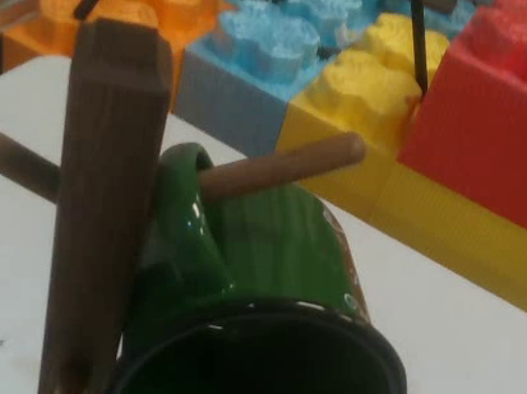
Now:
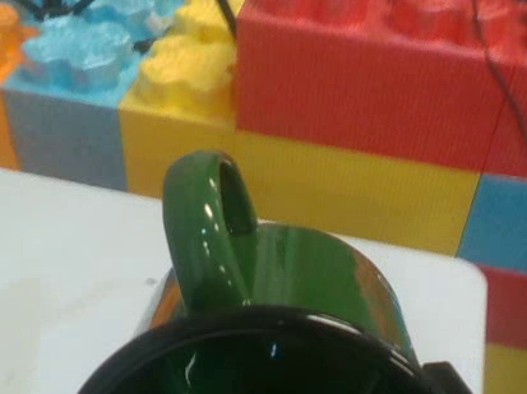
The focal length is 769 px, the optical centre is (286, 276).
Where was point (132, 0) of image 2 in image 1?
[328, 6]
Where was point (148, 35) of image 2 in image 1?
[332, 43]
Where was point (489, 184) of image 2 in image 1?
out of view
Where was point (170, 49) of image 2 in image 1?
[355, 63]
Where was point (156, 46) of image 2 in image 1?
[341, 56]
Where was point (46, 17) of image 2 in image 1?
out of view
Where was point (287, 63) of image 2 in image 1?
[476, 111]
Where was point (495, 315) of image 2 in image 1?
out of view
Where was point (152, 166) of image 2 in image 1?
hidden
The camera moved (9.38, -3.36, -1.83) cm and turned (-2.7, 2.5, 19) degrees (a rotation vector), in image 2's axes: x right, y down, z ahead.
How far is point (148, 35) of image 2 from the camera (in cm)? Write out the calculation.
Same point in image 1: (332, 43)
Lens distortion: small
Corrected for the turn = (332, 43) rotated by (2.7, -2.5, -19) degrees = (214, 7)
Shift in x = 214 - 148 = 66 px
Pixels from centre = 214 - 286 = -72 px
Depth = (focal length * move right - pixels from centre * move ahead) / shift = (769 * 9.38 - (-72) * (-1.83)) / 66 = (7213.22 - 131.76) / 66 = 7081.46 / 66 = 107.3 cm
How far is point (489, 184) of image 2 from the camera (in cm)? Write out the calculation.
Same point in image 1: out of view, so can't triangulate
Depth by eye: about 93.9 cm
